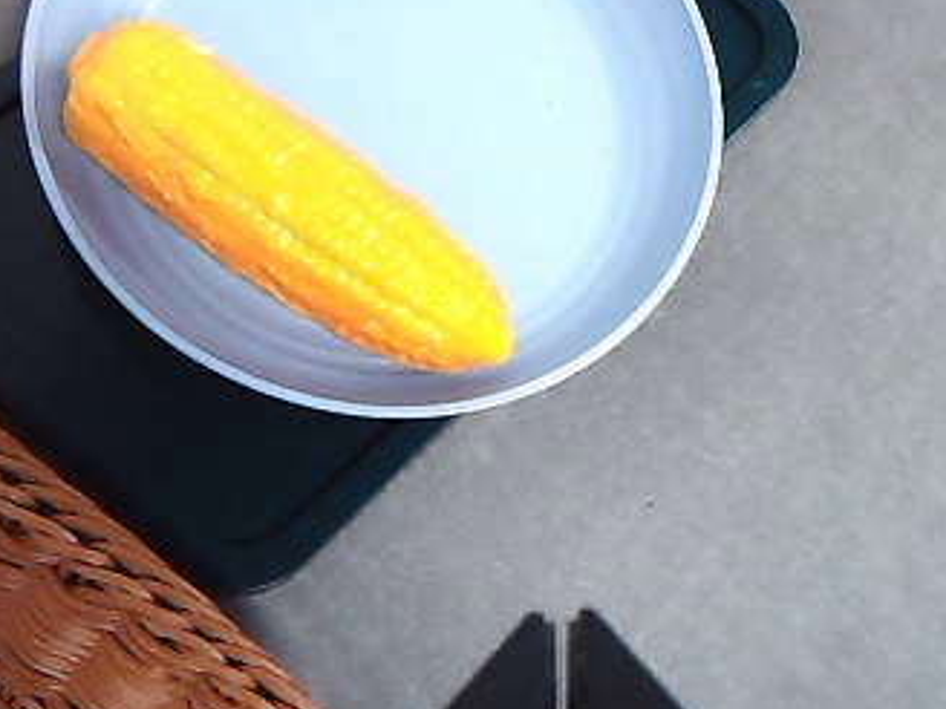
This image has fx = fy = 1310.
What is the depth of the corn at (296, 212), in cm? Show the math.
True span ≈ 14.1 cm
Edges: (75, 58), (506, 358)
Span in pixels = sqrt((506 - 75)^2 + (358 - 58)^2) = 525 px
Distance from the camera = focal length * true span / span in pixels = 1310 * 14.1 / 525 = 35.2 cm
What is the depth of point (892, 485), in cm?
41.8
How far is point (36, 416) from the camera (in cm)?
36.1
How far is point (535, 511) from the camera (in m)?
0.389
